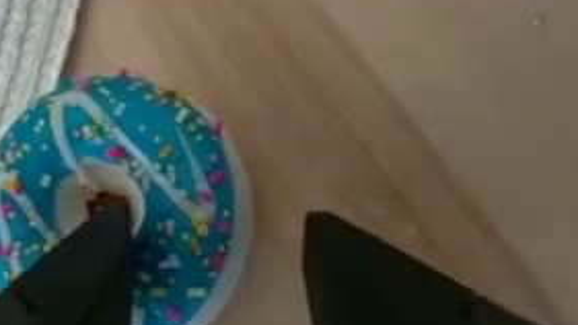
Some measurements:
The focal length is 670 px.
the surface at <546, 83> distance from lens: 12.2 centimetres
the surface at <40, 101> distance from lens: 10.5 centimetres
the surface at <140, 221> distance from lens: 10.2 centimetres
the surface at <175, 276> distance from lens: 10.3 centimetres
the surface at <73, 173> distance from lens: 10.4 centimetres
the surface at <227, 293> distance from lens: 11.3 centimetres
